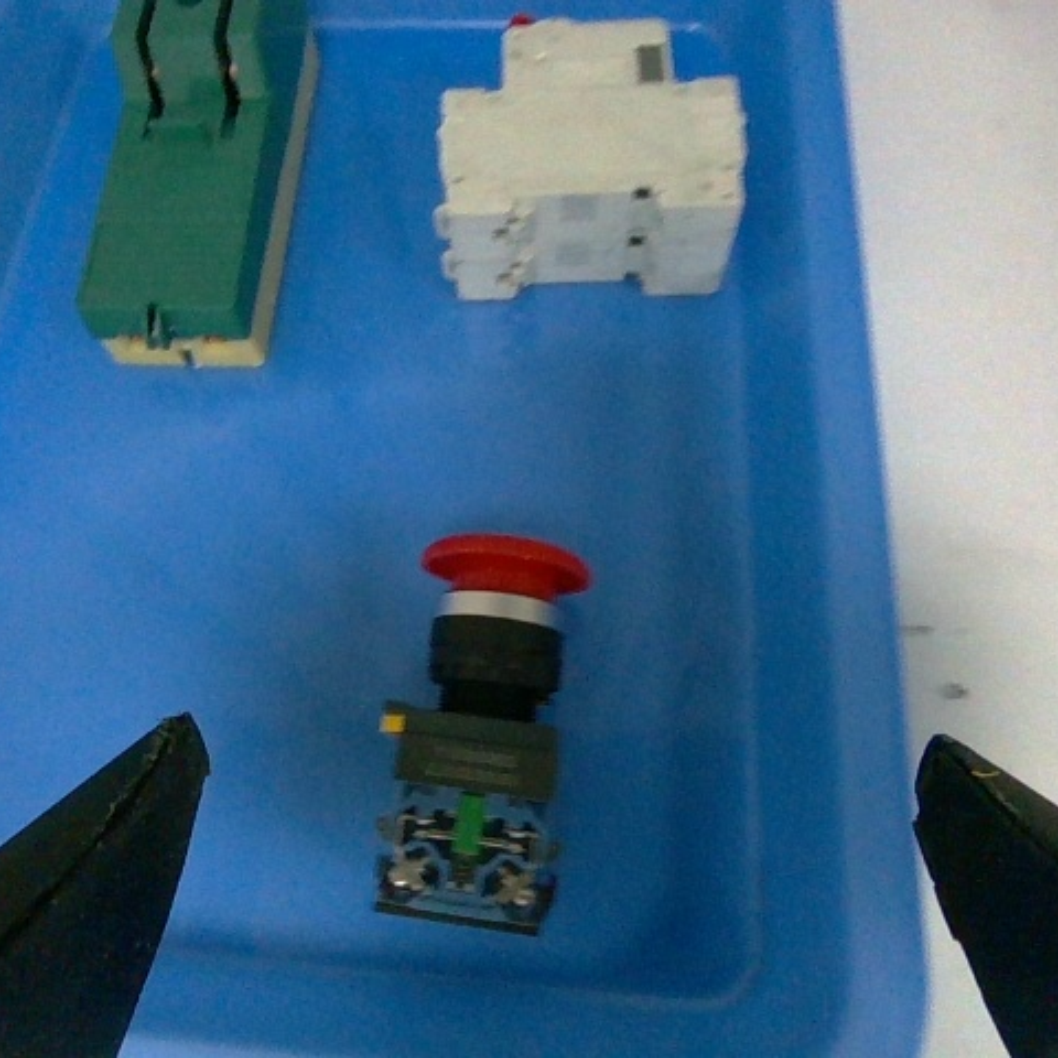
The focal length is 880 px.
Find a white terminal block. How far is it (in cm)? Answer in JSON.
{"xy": [585, 168], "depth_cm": 22.0}
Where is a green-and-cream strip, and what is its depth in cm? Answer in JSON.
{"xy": [192, 190], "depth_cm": 23.4}
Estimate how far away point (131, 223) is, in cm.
23.1
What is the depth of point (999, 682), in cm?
20.9
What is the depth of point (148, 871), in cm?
8.7
